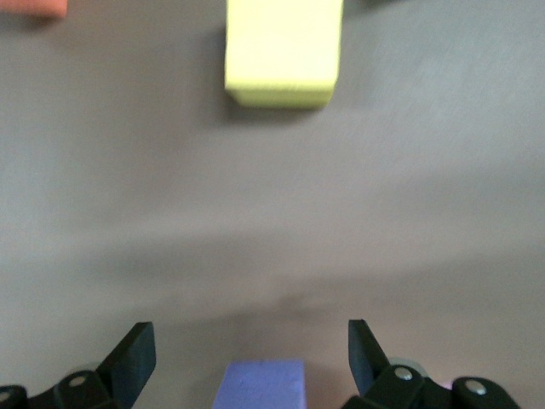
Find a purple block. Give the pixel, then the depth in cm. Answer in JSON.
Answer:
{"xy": [260, 383], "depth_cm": 21.9}

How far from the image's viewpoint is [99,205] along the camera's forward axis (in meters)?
0.249

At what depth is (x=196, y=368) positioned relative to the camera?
0.258 meters

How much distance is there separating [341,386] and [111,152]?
24.7 centimetres

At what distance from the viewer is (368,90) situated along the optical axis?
22.4 cm

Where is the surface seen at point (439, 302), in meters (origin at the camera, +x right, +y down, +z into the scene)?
(0.119, 0.069, 0.235)

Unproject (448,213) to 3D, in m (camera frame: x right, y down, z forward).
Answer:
(0.121, 0.005, 0.228)

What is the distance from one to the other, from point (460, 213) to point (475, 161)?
0.121ft

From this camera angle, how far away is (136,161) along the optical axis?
243mm

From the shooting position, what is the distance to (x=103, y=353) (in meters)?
0.263

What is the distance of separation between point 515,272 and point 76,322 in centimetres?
33.4

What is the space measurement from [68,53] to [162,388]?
26.7 cm

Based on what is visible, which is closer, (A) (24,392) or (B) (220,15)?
(A) (24,392)

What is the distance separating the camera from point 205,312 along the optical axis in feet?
0.826

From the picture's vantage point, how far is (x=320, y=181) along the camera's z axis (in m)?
0.233

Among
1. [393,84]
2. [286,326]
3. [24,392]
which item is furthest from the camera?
[286,326]

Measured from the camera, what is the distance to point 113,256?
25.3 cm
